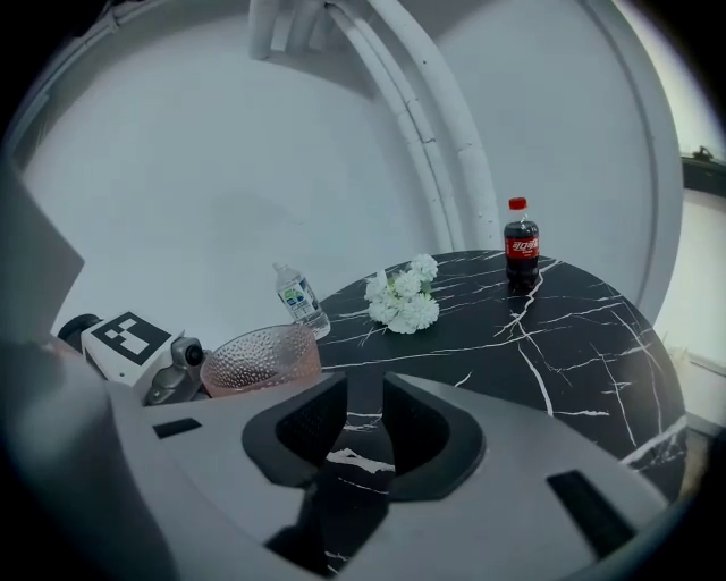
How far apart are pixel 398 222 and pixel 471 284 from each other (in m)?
0.63

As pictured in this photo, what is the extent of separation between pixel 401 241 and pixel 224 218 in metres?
0.82

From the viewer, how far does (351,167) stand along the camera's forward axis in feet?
2.29

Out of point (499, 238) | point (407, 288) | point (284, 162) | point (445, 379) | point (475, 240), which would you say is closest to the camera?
point (445, 379)

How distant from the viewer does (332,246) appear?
2.420 ft

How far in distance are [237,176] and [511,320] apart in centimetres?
92.1

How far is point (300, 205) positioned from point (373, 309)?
573mm

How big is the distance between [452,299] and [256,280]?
68.1 cm

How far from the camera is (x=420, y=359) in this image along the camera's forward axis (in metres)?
0.24

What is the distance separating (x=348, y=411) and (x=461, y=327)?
0.692 feet

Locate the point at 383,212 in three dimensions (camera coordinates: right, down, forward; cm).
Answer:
(9.3, -38.9, 81.5)

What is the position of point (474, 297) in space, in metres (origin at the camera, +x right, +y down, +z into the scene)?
(0.210, 0.015, 0.298)

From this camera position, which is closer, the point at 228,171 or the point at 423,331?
the point at 423,331

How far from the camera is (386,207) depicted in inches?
32.09

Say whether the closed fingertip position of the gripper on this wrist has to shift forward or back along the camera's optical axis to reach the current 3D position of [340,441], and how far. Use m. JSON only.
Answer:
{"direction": "forward", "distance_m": 0.060}

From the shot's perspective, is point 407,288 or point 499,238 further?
point 499,238

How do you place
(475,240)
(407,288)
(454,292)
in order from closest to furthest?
1. (407,288)
2. (454,292)
3. (475,240)

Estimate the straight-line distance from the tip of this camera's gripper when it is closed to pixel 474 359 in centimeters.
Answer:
18.0

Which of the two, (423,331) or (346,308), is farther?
(346,308)

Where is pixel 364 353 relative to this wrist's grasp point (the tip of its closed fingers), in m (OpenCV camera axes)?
(0.006, 0.059, 0.187)

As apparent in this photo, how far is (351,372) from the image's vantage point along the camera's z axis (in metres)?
0.27

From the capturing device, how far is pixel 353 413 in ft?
0.65

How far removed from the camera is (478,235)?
48.2 centimetres

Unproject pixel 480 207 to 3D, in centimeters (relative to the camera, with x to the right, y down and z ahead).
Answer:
(34.7, -25.2, 43.2)

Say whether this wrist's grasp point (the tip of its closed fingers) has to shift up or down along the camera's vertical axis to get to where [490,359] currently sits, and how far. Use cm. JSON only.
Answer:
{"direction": "down", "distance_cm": 3.6}

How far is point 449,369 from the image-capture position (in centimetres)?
20.1

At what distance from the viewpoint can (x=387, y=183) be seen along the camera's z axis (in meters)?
0.79
